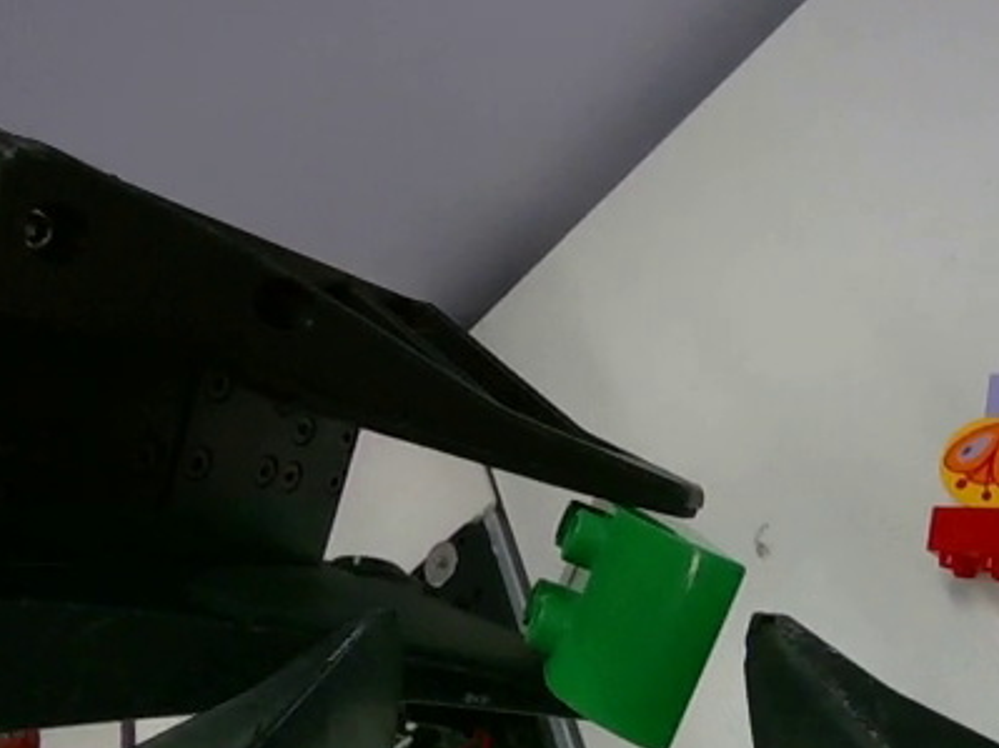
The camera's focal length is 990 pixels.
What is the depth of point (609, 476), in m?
0.171
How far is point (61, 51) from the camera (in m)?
0.534
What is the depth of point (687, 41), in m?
0.641
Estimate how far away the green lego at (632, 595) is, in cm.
15.6
